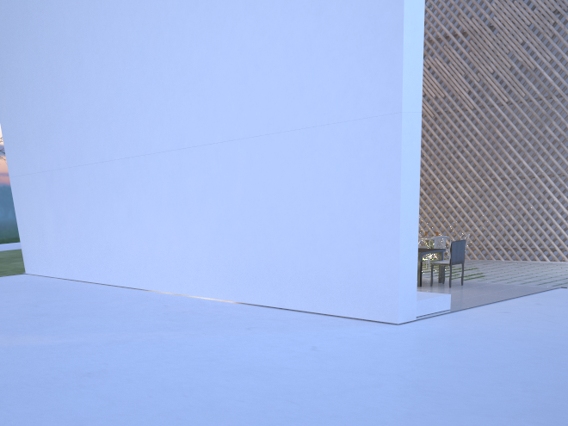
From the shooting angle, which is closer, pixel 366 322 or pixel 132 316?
pixel 366 322

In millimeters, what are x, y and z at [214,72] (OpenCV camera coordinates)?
(-605, -1121, 6831)

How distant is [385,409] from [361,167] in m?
2.57

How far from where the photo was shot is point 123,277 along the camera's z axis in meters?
8.57

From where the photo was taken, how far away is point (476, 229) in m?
9.24

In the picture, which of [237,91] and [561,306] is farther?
[237,91]

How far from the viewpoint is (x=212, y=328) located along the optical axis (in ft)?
18.2

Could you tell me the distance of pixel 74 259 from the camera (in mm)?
9626

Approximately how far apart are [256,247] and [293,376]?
2.68 meters

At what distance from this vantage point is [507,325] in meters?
5.02

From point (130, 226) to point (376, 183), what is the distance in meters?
3.76

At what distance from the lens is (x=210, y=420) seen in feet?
10.4

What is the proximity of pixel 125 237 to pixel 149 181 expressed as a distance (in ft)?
2.92

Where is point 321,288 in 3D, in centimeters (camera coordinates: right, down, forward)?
(31, 58, 589)

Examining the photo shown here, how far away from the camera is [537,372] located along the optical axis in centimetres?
375

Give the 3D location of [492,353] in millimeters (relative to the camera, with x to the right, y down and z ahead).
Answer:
(1231, 793, 4227)

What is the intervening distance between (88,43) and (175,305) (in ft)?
10.7

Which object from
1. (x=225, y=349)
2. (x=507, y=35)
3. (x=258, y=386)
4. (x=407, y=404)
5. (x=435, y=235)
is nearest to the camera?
(x=407, y=404)

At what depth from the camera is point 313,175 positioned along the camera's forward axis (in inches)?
232

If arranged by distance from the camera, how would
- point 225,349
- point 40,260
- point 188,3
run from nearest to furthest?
point 225,349, point 188,3, point 40,260

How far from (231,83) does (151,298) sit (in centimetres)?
223

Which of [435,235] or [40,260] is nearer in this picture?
[435,235]

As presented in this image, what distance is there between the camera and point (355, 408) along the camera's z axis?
3.25 m
